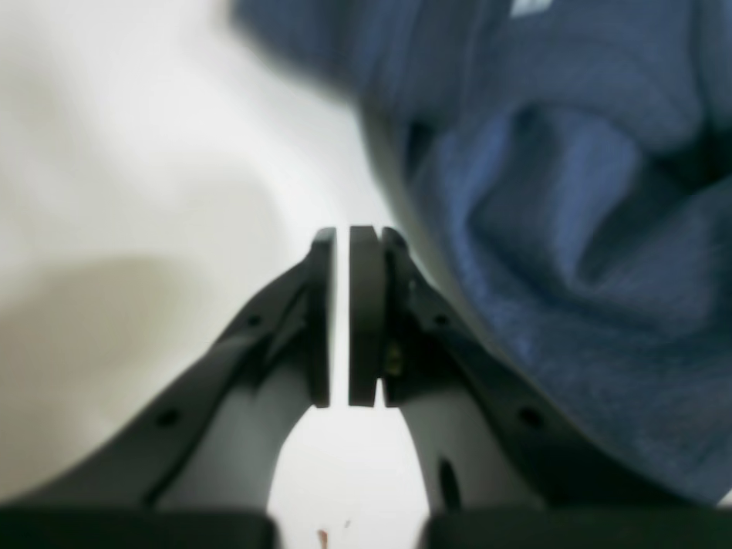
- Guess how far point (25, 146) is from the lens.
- 6.4 inches.
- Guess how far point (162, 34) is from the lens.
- 6.7 inches.
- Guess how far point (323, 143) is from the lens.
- 6.7 inches.
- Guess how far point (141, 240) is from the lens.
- 6.4 inches.
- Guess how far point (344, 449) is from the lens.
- 6.3 inches.
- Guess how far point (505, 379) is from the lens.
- 2.7 inches.
